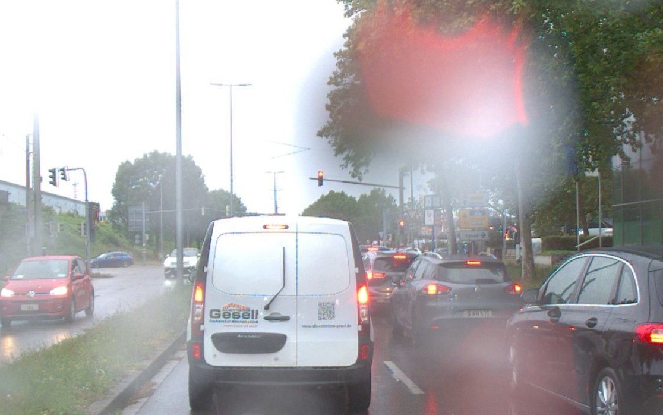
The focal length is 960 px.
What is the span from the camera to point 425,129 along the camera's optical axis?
38507 millimetres

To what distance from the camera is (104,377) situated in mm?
9722

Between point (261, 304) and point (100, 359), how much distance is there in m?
3.29

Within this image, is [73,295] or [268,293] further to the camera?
[73,295]

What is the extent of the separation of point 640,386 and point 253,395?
333 centimetres

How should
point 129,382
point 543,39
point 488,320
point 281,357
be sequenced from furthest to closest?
point 543,39
point 488,320
point 129,382
point 281,357

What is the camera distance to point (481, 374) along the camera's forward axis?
576 inches

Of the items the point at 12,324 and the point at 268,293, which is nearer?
the point at 268,293

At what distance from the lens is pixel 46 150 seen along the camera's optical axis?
55.7 metres

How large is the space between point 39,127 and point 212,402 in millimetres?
49751

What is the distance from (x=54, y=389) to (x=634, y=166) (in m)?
27.3

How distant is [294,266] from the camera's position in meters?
8.66

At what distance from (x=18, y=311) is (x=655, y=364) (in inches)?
683

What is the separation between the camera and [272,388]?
8.53 m

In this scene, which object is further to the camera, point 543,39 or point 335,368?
point 543,39

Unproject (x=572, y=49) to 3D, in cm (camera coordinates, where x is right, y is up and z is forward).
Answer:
(676, 421, 2733)

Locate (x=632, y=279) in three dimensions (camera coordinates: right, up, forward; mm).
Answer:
(2170, -495, 6980)

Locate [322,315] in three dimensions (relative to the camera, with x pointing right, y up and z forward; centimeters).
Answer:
(-8, -93, 865)

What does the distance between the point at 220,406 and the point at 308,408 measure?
2.62 ft

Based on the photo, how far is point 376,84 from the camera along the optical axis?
37.6 m

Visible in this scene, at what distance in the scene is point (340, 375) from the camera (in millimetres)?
8583

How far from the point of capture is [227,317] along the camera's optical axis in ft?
28.3

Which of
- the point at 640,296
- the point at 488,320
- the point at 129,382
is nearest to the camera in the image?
the point at 640,296
